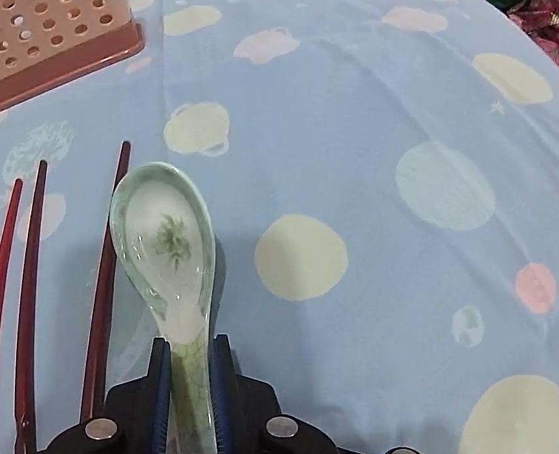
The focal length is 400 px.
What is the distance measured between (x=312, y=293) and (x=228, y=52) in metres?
0.17

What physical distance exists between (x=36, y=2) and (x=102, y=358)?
0.24 metres

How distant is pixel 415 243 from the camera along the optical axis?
0.15 metres

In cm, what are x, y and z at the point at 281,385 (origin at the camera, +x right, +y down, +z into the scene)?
(0.2, 5.0, 12.1)

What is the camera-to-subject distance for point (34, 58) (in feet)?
0.76

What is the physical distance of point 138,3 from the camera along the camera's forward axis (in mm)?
327

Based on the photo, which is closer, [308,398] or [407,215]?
[308,398]

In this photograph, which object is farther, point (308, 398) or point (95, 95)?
point (95, 95)

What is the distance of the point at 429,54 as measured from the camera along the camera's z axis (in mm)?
218

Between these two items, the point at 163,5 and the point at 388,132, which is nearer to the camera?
the point at 388,132

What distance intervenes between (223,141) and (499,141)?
5.39 inches

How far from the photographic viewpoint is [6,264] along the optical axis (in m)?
0.16

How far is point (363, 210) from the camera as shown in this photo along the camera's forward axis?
6.18 inches

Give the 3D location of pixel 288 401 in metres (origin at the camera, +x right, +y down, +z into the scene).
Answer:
(0.005, 0.054, 0.117)

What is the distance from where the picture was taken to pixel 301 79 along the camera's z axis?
210 mm

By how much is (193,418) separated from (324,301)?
0.06m

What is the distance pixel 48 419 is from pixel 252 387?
3.31 inches

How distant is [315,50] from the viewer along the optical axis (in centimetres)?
22.8

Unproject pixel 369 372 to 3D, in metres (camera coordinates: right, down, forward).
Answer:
(0.030, 0.045, 0.121)

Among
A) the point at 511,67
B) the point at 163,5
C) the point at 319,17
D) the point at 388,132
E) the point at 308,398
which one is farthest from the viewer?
the point at 163,5

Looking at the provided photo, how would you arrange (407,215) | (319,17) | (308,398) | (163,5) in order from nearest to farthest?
(308,398) → (407,215) → (319,17) → (163,5)

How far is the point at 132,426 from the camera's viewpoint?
0.243 ft

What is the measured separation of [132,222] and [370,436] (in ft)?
0.36
